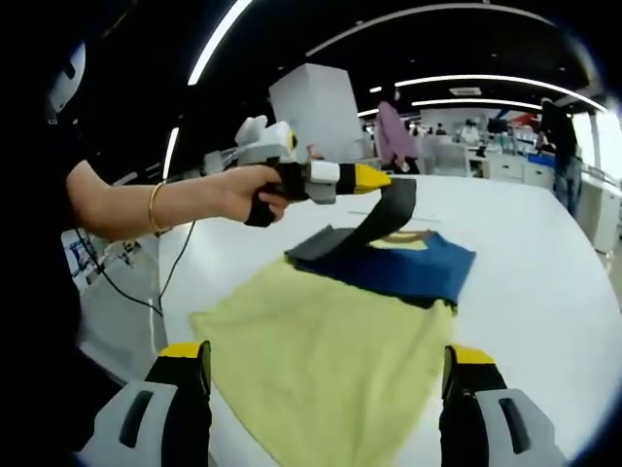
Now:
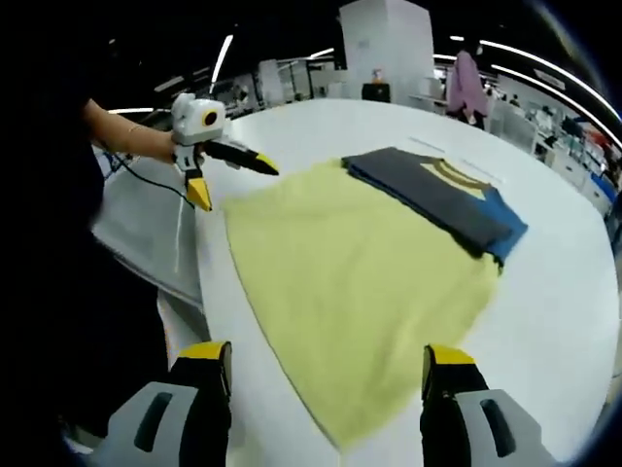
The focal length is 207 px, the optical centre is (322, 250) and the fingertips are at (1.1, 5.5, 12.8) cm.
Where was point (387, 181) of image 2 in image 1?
[329, 266]
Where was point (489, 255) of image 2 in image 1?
[439, 300]
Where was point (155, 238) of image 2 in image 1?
[134, 350]
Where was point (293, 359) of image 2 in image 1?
[277, 446]
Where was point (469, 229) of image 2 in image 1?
[415, 284]
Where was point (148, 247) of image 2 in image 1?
[128, 359]
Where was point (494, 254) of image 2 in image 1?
[444, 298]
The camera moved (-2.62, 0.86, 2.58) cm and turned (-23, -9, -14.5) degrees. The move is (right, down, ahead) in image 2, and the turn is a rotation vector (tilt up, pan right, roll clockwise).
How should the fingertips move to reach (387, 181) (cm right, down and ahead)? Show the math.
In image 1: (329, 266)
Lens distortion: too large to triangulate
Depth ~ 30.4 cm
Right of the camera ~ 10.3 cm
Down from the camera ~ -11.0 cm
From the fingertips = (right, down, depth) - fingertips = (10.3, -11.0, 30.4) - (1.1, 5.5, 12.8) = (9.2, -16.5, 17.6) cm
Between the fingers? no
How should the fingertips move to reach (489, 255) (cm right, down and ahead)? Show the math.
In image 1: (439, 300)
Lens distortion: too large to triangulate
Depth ~ 18.0 cm
Right of the camera ~ 19.1 cm
Down from the camera ~ 0.5 cm
From the fingertips = (right, down, depth) - fingertips = (19.1, 0.5, 18.0) - (1.1, 5.5, 12.8) = (18.0, -5.0, 5.2) cm
Between the fingers? no
